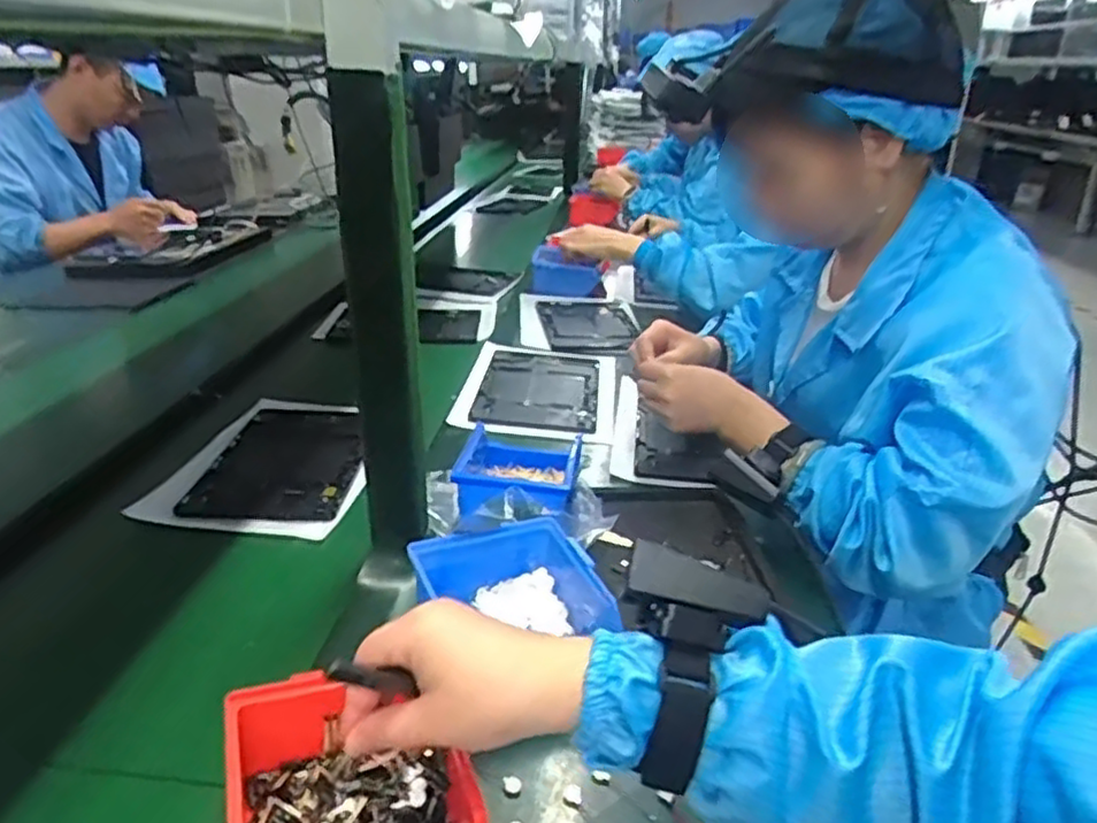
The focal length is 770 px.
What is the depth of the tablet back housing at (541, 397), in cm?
101.3
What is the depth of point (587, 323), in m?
1.26
